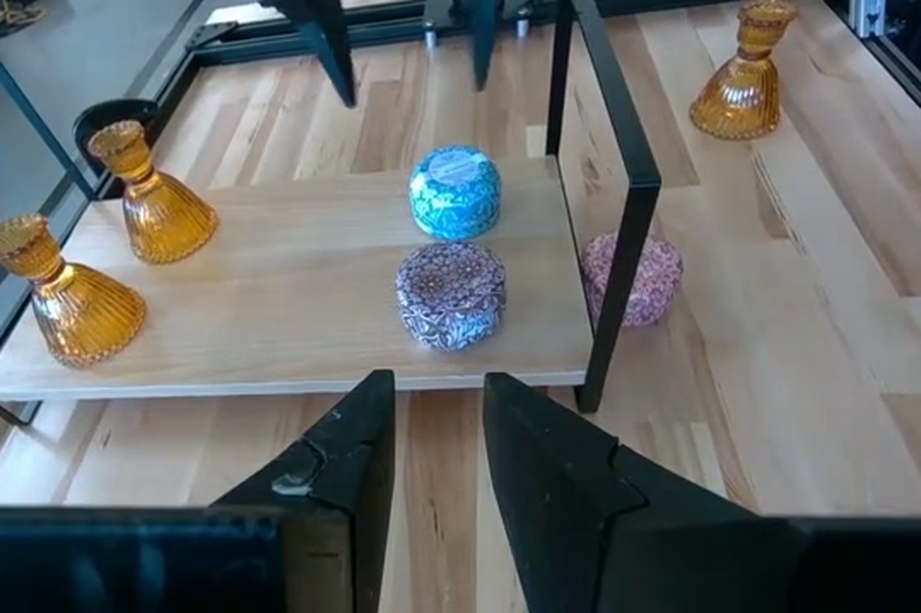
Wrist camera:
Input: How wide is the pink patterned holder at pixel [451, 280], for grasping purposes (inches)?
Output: Around 2.3 inches across.
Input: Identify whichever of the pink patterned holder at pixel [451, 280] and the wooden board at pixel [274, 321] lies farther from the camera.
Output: Farther: the wooden board
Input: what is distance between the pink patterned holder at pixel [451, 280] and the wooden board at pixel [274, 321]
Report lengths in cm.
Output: Somewhere around 12.5 centimeters.
